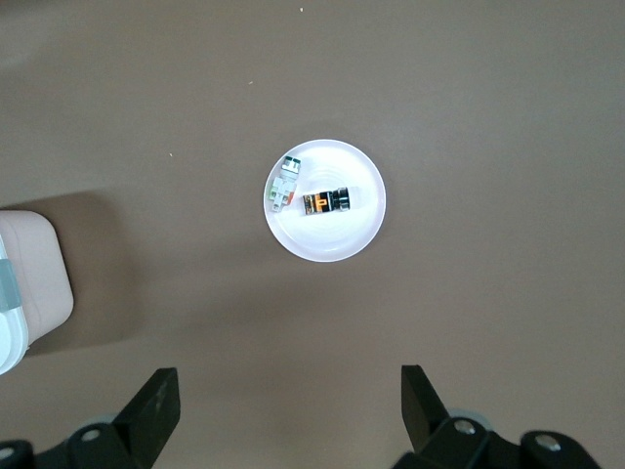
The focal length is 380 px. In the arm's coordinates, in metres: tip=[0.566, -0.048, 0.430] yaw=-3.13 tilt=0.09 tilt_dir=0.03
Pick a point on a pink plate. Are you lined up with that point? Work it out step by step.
Pink plate: pixel (327, 244)
Where the gripper would land: (329, 241)
Error right in the picture ≈ -0.003 m
Error up in the picture ≈ -0.005 m
Picture right, in the arm's axes = (cos(yaw), sin(yaw)) = (cos(-3.13), sin(-3.13)) = (-1.000, -0.012)
Picture up, in the arm's axes = (-sin(yaw), cos(yaw)) = (0.012, -1.000)
Move = error right × picture right + error up × picture up = -0.003 × (-1.000, -0.012) + (-0.005) × (0.012, -1.000) = (0.003, 0.005) m
New position = tip + move = (0.566, -0.048) + (0.003, 0.005) = (0.569, -0.043) m
Length of the move = √(0.003² + 0.005²) = 0.006 m
Lined up (within 0.02 m)? 0.006 < 0.02, so yes
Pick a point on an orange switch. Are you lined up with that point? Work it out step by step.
Orange switch: pixel (327, 201)
Where the gripper would land: (329, 241)
Error right in the picture ≈ -0.001 m
Error up in the picture ≈ 0.063 m
Picture right, in the arm's axes = (cos(yaw), sin(yaw)) = (cos(-3.13), sin(-3.13)) = (-1.000, -0.012)
Picture up, in the arm's axes = (-sin(yaw), cos(yaw)) = (0.012, -1.000)
Move = error right × picture right + error up × picture up = -0.001 × (-1.000, -0.012) + 0.063 × (0.012, -1.000) = (0.002, -0.063) m
New position = tip + move = (0.566, -0.048) + (0.002, -0.063) = (0.568, -0.111) m
Length of the move = √(0.002² + (-0.063)²) = 0.063 m
Lined up (within 0.02 m)? 0.063 ≥ 0.02, so no
